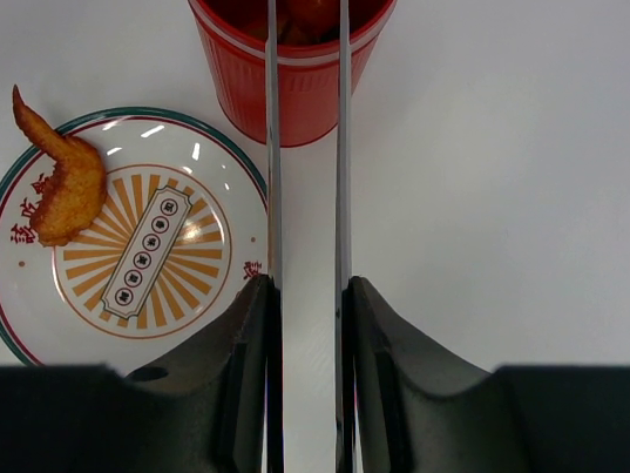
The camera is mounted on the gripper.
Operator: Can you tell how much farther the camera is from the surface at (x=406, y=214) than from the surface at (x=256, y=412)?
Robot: 0.254 m
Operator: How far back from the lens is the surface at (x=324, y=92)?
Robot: 0.249 m
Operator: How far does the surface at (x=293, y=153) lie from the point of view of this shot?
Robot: 0.350 m
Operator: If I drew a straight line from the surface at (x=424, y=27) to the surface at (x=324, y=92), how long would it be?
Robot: 0.174 m
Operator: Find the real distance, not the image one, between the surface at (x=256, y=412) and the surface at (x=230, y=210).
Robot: 0.244 m
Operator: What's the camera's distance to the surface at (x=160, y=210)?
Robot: 0.331 m
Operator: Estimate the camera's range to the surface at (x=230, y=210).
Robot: 0.332 m
